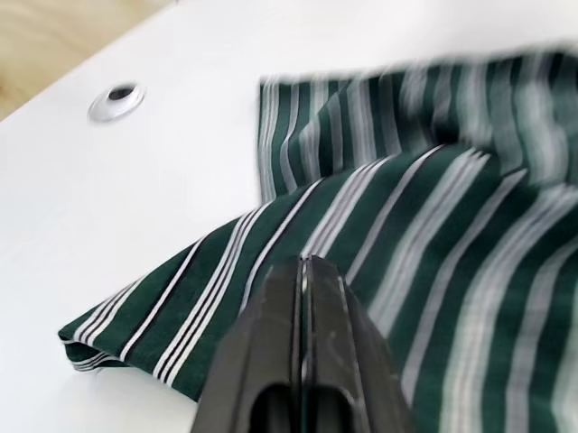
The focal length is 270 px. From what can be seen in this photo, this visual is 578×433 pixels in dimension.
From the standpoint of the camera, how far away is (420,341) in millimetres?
88

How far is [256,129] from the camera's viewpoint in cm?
19.9

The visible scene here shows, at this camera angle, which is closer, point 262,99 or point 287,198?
point 287,198

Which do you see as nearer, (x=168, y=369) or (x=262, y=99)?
(x=168, y=369)

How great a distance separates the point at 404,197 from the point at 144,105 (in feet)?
0.850

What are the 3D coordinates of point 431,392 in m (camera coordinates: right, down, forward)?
(0.039, 0.046, 0.079)

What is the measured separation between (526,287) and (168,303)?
12.3cm

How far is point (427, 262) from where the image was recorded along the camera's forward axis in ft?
0.314

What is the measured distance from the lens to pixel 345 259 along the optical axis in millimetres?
100

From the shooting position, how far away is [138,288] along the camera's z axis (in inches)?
4.25

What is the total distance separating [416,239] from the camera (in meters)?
0.099

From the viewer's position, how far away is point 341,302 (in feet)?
0.204

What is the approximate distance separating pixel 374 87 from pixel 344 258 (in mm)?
102

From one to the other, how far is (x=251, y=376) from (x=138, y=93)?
0.308 meters

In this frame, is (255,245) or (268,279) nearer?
(268,279)

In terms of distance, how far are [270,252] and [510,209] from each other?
0.286 ft

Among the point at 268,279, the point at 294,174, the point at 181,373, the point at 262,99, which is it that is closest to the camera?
the point at 268,279

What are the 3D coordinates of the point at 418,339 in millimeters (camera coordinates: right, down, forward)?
(40, 34, 88)

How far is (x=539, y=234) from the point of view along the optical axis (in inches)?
3.60

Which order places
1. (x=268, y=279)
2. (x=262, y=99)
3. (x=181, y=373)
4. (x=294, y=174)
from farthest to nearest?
(x=262, y=99), (x=294, y=174), (x=181, y=373), (x=268, y=279)

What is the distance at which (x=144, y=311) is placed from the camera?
0.340ft

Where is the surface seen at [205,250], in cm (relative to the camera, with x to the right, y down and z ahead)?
(-3.7, 0.7, 11.2)
